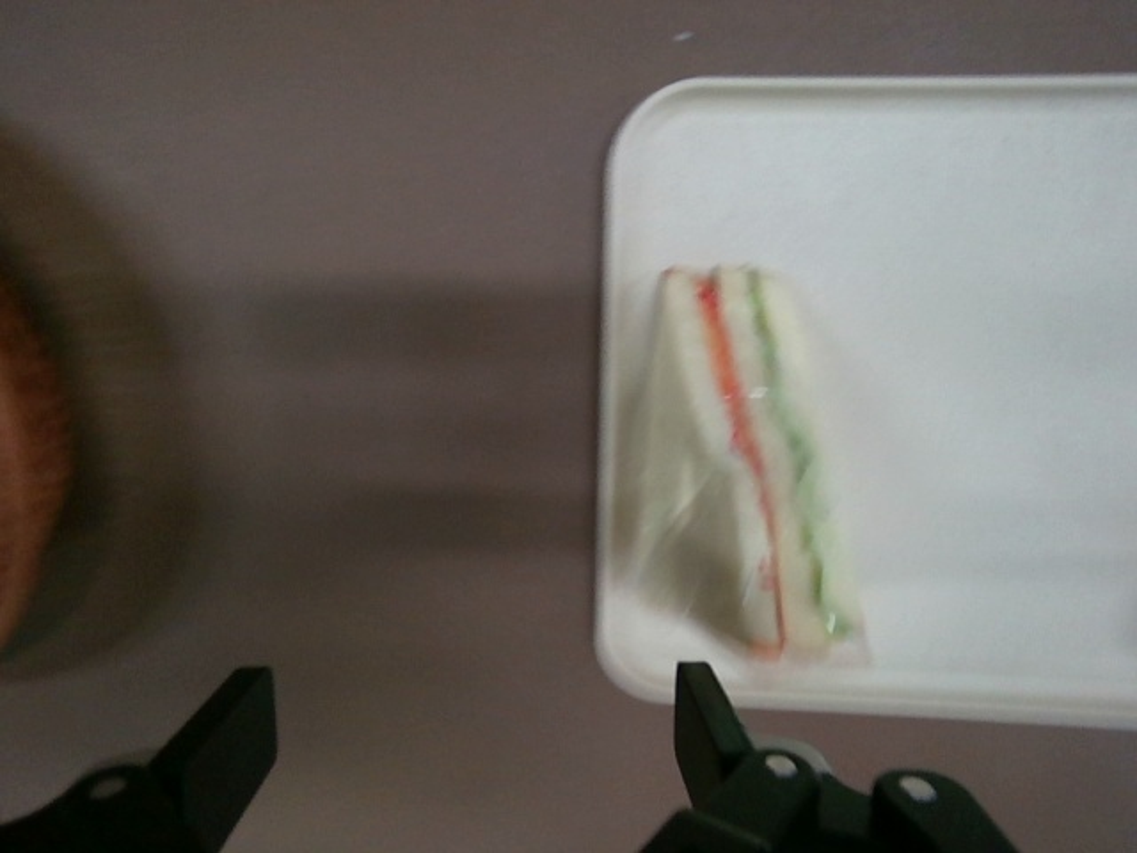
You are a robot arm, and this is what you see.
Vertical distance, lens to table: 29.2 cm
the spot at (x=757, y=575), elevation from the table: 2.8 cm
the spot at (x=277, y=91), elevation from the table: 0.0 cm
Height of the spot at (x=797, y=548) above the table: 2.4 cm
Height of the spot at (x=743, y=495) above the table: 2.0 cm
